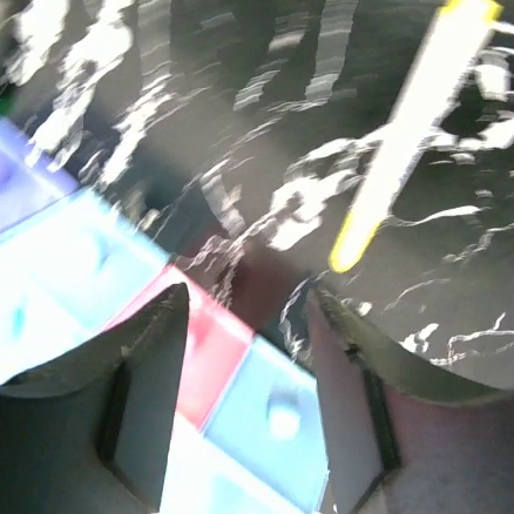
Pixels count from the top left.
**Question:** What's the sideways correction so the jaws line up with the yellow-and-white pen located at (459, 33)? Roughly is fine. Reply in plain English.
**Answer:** Taken left-right from the claw, the yellow-and-white pen is located 7 centimeters to the right.

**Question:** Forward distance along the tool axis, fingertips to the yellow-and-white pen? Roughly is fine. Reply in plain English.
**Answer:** Along the tool axis, the yellow-and-white pen sits beyond the tool tip by 8 centimeters.

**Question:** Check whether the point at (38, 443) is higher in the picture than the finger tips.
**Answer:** No.

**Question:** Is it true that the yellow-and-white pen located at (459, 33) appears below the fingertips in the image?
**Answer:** No.

